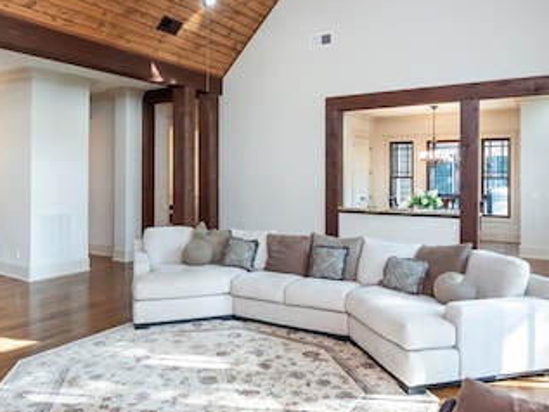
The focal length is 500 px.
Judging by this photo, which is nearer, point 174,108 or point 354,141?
point 174,108

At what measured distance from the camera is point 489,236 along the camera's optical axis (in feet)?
34.2

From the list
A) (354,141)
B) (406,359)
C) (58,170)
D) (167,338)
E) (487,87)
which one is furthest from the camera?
(354,141)

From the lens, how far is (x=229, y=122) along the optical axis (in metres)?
7.75

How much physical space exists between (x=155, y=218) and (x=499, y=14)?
5829mm

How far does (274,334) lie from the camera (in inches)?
187

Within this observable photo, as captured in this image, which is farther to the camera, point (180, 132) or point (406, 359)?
point (180, 132)

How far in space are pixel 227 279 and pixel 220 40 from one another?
12.1 feet

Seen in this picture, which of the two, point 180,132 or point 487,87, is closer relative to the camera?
point 487,87

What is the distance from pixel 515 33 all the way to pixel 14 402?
19.1 feet

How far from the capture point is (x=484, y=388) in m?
1.89

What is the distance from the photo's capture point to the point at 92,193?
29.0 feet

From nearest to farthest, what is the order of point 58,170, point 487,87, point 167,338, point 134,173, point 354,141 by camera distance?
point 167,338
point 487,87
point 58,170
point 134,173
point 354,141

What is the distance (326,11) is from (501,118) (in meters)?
5.30

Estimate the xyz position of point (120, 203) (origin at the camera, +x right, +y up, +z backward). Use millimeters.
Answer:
(-2623, 64, -8358)

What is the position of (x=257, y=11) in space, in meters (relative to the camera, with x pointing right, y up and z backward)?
(-0.26, 2.82, -6.96)

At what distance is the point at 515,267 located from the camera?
13.3 feet

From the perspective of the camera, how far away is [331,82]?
268 inches

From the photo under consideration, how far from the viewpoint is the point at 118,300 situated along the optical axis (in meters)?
5.90

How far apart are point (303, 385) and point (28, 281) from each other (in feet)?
15.3

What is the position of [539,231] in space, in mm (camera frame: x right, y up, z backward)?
(4407, -376, -8759)

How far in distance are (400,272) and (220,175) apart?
13.2 feet

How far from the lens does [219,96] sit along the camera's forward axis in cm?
777
